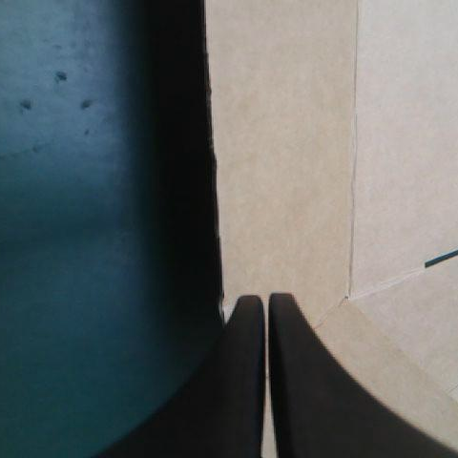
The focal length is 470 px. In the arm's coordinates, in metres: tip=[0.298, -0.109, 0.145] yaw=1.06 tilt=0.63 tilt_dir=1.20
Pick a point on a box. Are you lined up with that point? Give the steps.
Box: at (438, 144)
Where the gripper would land if lowered vertically: (149, 246)
Gap right in the image ≈ 0.169 m
Gap up in the image ≈ 0.020 m
Image right, in the arm's axes = (cos(yaw), sin(yaw)) = (cos(1.06), sin(1.06)) = (0.489, 0.872)
Image up, in the arm's axes = (-sin(yaw), cos(yaw)) = (-0.872, 0.489)
Move = gap right · image right + gap up · image up = 0.169 · (0.489, 0.872) + 0.020 · (-0.872, 0.489) = (0.065, 0.157) m
Goal = tip + move = (0.298, -0.109) + (0.065, 0.157) = (0.363, 0.048) m
Length of the move = √(0.065² + 0.157²) = 0.170 m
Lined up (within 0.02 m)? 0.170 ≥ 0.02, so no
